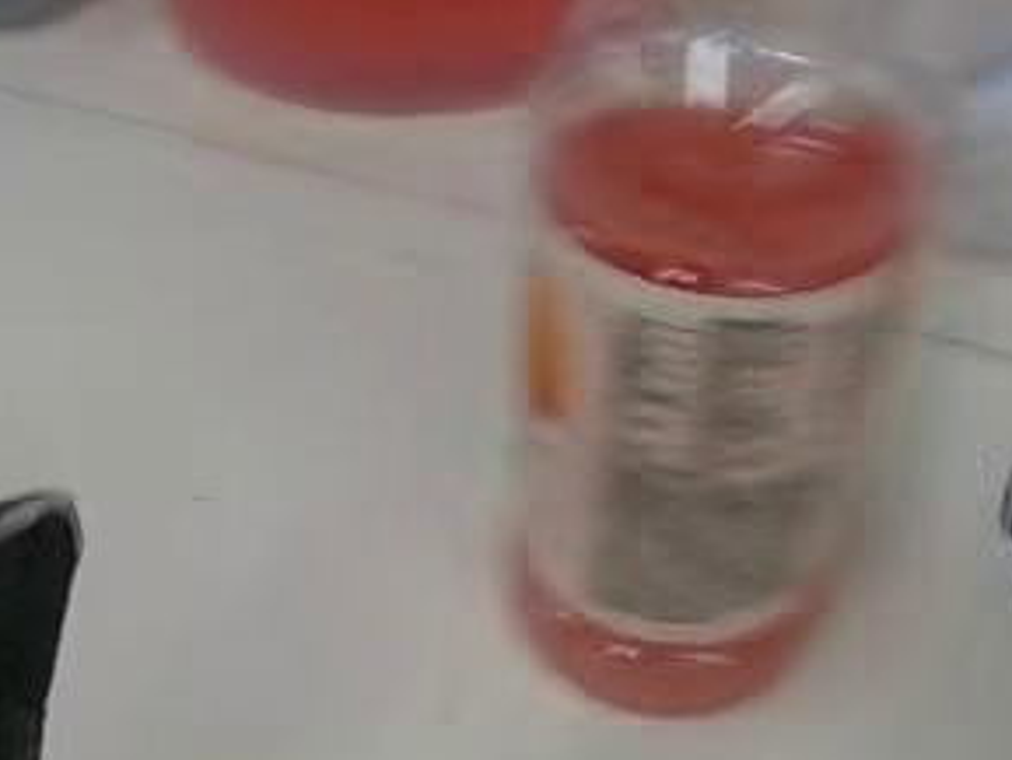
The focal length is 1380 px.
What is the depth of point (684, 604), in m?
0.227
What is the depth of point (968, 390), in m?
0.319
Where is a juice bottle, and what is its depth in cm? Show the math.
Pixel: (733, 162)
Edges: (537, 167), (918, 186)
Size in pixels = √((918 - 537)² + (186 - 167)²) = 381 px
Actual size ≈ 5.1 cm
Depth = focal length · actual size / size in pixels = 1380 · 5.1 / 381 = 18.5 cm
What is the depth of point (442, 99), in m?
0.401
